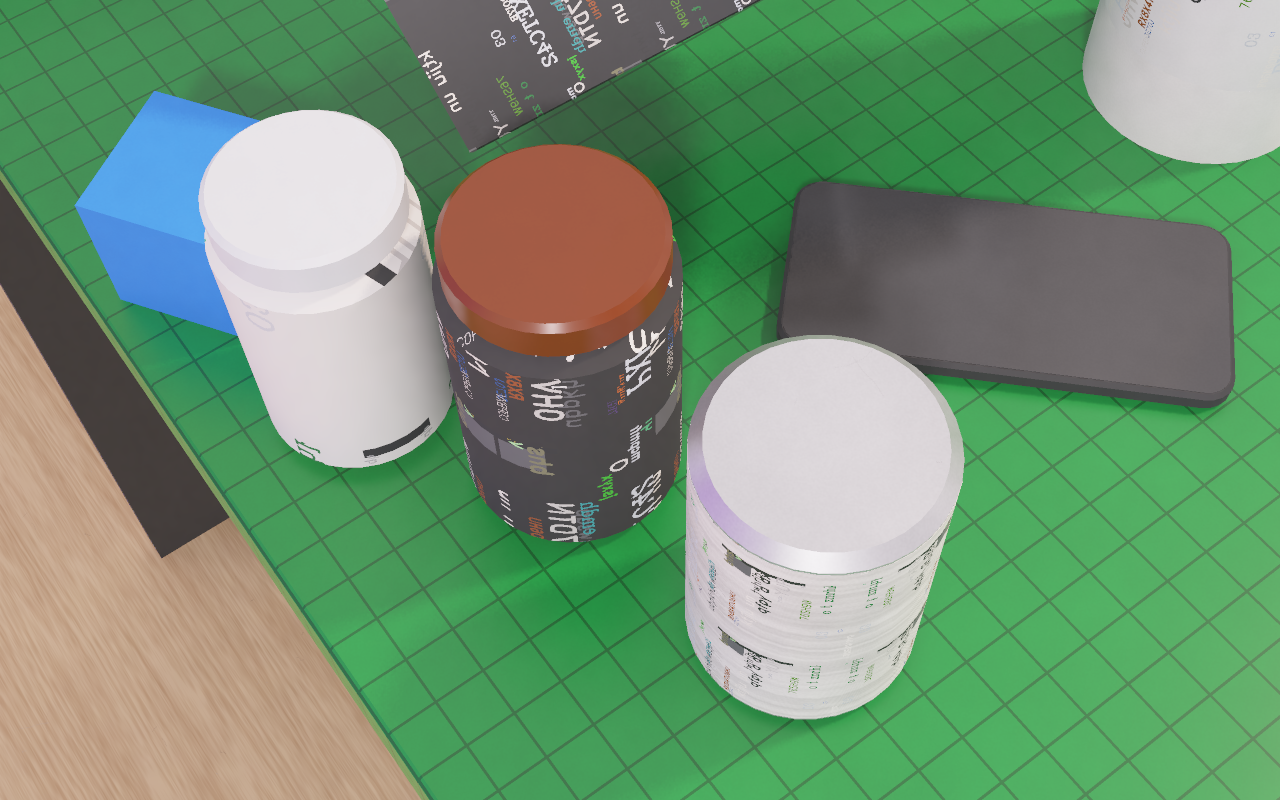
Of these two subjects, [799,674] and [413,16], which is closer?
[799,674]

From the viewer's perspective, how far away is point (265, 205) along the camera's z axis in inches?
18.81

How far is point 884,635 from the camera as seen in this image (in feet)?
1.538

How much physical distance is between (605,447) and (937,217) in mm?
183

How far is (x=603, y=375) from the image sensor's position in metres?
0.461

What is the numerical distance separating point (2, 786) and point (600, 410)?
109.1 cm

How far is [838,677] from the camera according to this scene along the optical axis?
484mm

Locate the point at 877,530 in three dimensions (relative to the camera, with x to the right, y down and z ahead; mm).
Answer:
(61, 34, 426)

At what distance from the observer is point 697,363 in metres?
0.585

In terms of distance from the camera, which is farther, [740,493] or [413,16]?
[413,16]

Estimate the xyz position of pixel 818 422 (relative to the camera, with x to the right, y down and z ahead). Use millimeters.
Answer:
(48, 6, 443)

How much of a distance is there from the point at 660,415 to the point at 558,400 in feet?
0.152

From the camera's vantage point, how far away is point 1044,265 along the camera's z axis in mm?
595

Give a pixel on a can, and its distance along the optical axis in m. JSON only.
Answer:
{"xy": [815, 521], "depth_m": 0.427}

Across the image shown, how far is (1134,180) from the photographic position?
625mm

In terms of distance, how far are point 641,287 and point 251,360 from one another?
0.146 metres

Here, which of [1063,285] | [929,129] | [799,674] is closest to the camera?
[799,674]

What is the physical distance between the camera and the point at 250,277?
0.476 meters
